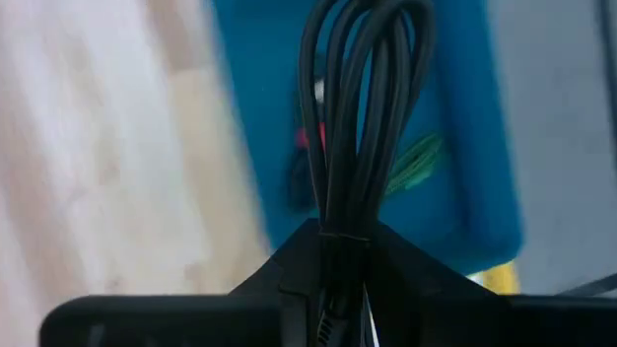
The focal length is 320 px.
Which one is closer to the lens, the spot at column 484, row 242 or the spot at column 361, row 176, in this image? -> spot at column 361, row 176
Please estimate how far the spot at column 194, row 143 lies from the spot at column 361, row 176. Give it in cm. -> 19.1
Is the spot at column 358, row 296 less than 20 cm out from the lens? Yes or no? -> yes
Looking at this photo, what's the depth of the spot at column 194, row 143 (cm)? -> 24.9
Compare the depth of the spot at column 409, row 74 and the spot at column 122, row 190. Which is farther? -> spot at column 122, row 190
